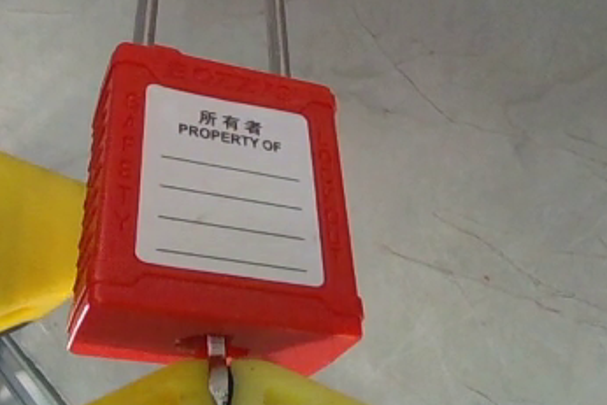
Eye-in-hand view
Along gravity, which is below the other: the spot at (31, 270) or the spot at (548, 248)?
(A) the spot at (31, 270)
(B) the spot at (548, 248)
B
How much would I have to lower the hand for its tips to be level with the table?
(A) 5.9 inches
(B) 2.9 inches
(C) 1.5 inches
A
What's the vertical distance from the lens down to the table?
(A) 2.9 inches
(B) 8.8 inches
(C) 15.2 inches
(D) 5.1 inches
B
